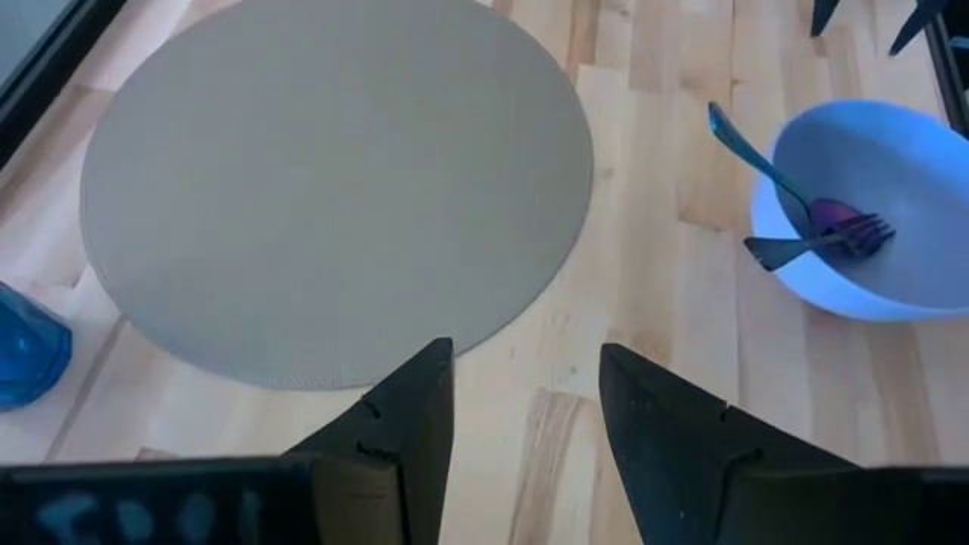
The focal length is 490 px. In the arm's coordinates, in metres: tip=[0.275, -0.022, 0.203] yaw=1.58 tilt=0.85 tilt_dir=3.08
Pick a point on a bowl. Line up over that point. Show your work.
Bowl: pixel (866, 153)
Spot straight below the gripper: (481, 475)
Offset right in the image ≈ 0.264 m
Offset up in the image ≈ 0.203 m
Image right, in the arm's axes = (cos(yaw), sin(yaw)) = (cos(1.58), sin(1.58)) = (-0.009, 1.000)
Image up, in the arm's axes = (-sin(yaw), cos(yaw)) = (-1.000, -0.009)
Move = offset right * image right + offset up * image up = 0.264 * (-0.009, 1.000) + 0.203 * (-1.000, -0.009) = (-0.205, 0.262) m
New position = tip + move = (0.275, -0.022) + (-0.205, 0.262) = (0.070, 0.240) m
Distance to move = sqrt((-0.205)^2 + 0.262^2) = 0.333 m
Already lined up (within 0.02 m)? 0.333 >= 0.02, so no
